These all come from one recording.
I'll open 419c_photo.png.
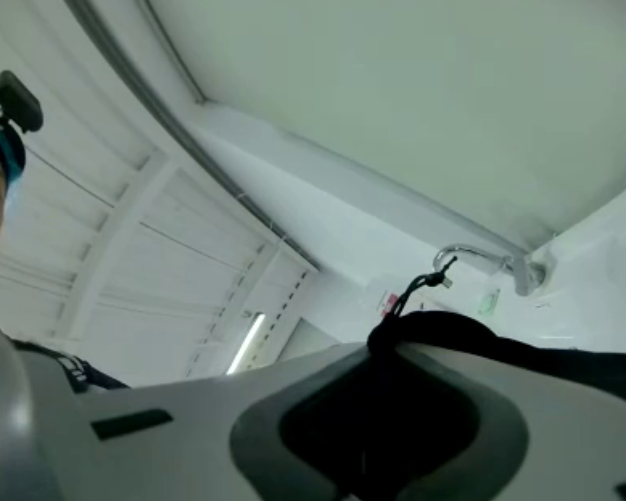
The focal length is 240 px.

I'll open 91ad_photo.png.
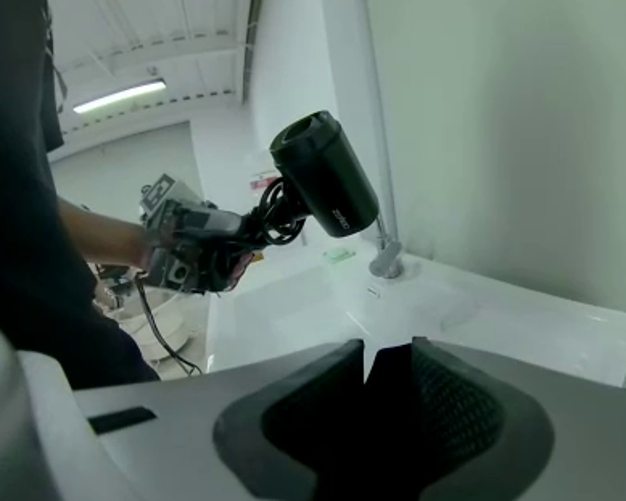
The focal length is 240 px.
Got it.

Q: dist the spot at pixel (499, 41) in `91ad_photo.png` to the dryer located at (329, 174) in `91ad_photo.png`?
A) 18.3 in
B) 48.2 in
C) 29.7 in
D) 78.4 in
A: A) 18.3 in
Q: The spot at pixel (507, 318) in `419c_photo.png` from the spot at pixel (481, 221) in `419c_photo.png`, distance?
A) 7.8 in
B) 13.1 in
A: B) 13.1 in
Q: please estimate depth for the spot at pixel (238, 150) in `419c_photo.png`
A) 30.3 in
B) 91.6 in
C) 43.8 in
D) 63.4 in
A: C) 43.8 in
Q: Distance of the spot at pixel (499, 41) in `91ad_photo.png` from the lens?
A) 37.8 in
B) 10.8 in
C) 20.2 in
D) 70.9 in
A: B) 10.8 in
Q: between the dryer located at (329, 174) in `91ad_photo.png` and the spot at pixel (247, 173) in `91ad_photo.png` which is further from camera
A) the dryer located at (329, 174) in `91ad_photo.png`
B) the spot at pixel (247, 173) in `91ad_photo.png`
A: B) the spot at pixel (247, 173) in `91ad_photo.png`
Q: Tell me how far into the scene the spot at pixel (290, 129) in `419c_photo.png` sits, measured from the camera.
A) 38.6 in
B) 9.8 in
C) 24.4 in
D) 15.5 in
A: A) 38.6 in
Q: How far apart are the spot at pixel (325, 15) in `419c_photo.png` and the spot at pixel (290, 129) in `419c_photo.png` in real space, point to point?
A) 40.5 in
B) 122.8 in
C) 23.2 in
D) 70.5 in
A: C) 23.2 in
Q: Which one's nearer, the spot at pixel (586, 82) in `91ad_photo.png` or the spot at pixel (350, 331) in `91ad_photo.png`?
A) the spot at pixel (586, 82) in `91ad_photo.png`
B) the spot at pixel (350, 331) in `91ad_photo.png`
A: A) the spot at pixel (586, 82) in `91ad_photo.png`
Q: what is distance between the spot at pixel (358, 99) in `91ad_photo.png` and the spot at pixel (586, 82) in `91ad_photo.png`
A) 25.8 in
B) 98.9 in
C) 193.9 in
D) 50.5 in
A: A) 25.8 in
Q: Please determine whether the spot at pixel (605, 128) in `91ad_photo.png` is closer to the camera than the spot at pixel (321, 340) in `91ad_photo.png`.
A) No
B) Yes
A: B) Yes
